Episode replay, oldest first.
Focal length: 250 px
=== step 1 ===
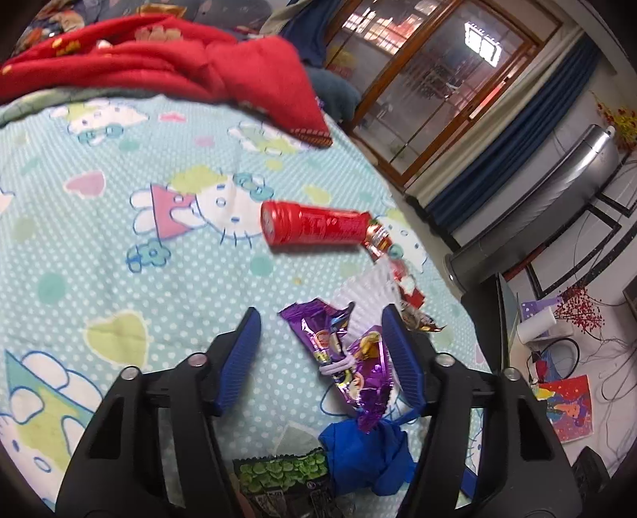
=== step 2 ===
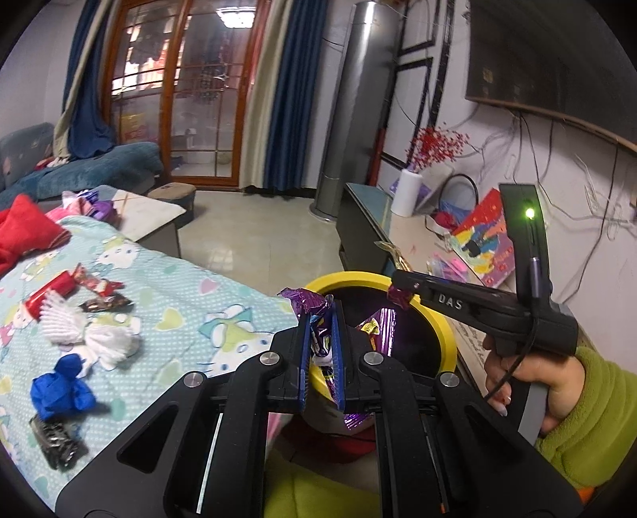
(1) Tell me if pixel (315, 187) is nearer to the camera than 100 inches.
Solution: yes
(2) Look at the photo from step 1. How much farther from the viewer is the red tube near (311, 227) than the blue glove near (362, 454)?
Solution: 3.5 inches
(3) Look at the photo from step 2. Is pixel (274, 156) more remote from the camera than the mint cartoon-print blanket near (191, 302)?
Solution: yes
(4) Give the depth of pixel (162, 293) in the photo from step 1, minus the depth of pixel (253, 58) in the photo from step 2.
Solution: -58.3 inches
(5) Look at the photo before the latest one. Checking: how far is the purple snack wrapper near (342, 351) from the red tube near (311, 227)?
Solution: 3.6 inches
